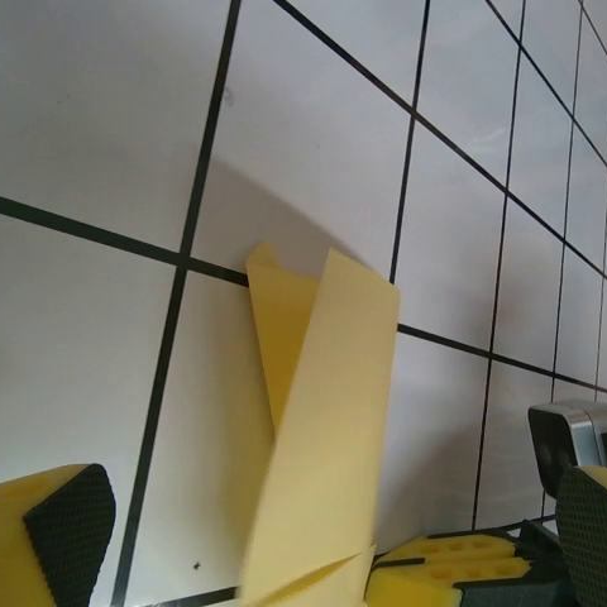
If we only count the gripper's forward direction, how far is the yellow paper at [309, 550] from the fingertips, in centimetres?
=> 4.5 cm
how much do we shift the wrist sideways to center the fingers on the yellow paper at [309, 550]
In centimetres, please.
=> 0.8 cm left
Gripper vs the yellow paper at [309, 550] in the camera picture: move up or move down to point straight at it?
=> Down
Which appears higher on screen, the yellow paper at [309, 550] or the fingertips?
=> The fingertips
